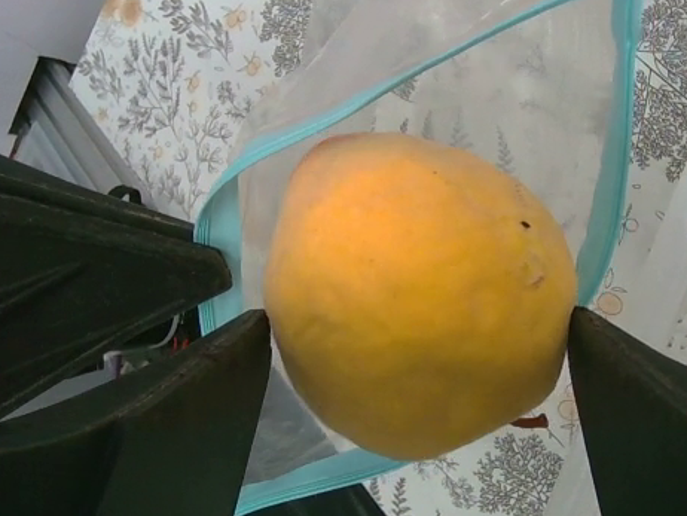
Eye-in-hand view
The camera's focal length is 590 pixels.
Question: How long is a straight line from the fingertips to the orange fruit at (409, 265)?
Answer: 3.4 centimeters

